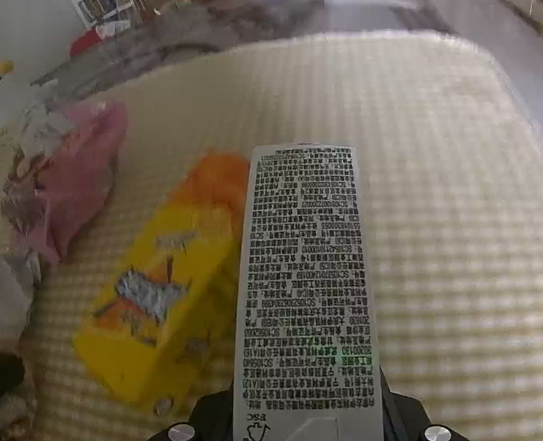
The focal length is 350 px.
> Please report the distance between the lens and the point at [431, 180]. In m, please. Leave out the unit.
0.191
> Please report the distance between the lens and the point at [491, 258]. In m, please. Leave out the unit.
0.152
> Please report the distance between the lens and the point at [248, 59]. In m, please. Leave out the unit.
0.342
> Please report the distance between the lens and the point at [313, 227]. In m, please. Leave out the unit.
0.105
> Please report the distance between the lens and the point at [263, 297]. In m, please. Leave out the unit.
0.095
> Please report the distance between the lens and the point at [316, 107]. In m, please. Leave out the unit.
0.258
